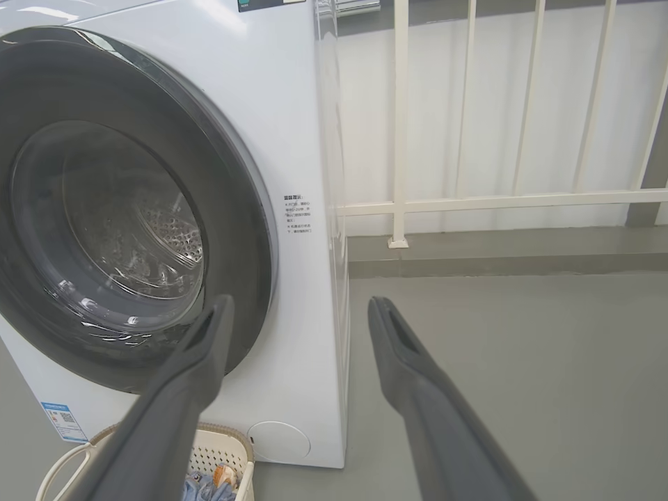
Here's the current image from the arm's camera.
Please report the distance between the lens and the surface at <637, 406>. 70.6 cm
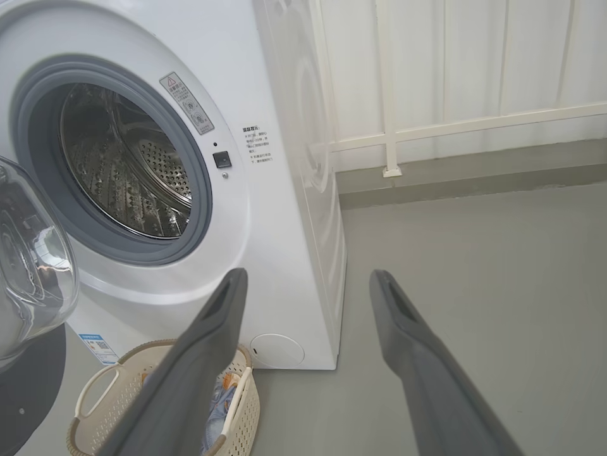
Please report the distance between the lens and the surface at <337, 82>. 112.0 cm
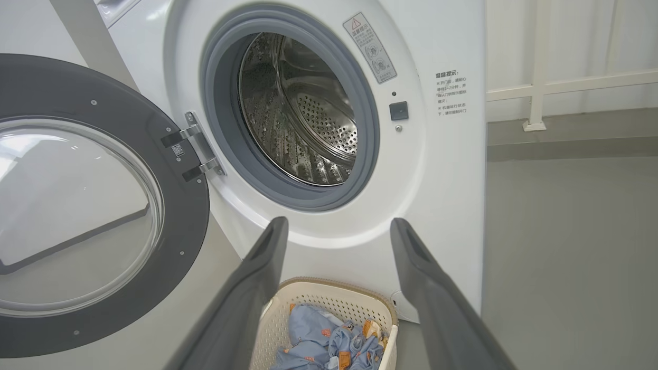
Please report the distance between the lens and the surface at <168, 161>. 46.1 cm
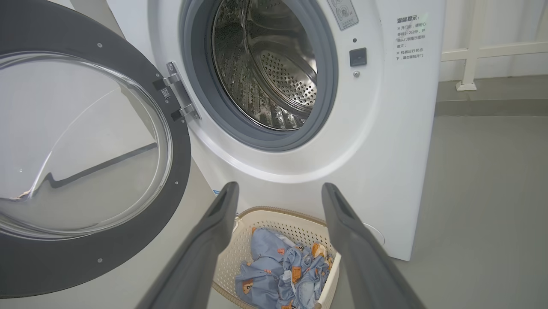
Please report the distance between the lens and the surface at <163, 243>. 72.9 cm
